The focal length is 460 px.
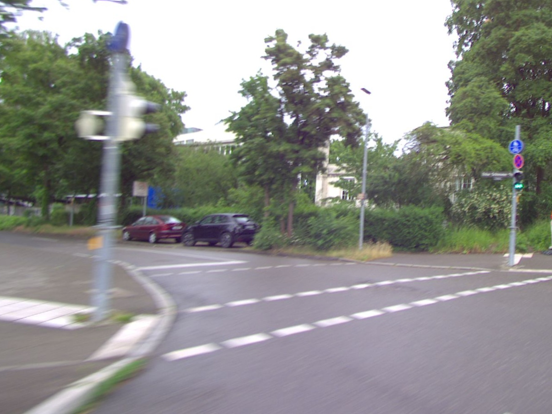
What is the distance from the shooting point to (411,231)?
17.7 meters

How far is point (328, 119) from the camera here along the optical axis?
18305 millimetres

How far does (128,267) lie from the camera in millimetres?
10712

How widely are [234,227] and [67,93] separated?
14108 millimetres

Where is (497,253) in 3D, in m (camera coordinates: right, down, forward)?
(7.79, 1.59, 15.29)

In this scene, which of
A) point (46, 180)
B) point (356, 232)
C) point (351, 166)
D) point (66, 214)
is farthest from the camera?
point (66, 214)

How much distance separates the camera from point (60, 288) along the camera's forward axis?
25.3 feet

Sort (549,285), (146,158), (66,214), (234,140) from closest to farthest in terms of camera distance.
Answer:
(549,285) → (234,140) → (146,158) → (66,214)

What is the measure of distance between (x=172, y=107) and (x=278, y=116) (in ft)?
141

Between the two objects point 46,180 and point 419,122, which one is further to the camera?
point 46,180

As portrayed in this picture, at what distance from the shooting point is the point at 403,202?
2068 centimetres

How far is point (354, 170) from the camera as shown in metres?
24.8

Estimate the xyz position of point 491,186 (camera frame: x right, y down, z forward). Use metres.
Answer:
(9.08, -0.81, 18.32)

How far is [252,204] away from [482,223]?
40.0 feet

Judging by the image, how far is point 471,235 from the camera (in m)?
16.8

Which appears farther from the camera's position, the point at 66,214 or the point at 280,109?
the point at 66,214

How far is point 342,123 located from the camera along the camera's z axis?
1590 cm

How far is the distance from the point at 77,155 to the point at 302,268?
21.6 metres

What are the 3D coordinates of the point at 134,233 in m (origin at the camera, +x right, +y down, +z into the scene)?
(-7.45, 1.33, 25.31)

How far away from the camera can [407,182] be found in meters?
20.3

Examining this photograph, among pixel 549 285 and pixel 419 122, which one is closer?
pixel 549 285

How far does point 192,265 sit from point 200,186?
1934cm

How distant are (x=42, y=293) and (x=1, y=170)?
44.0 m
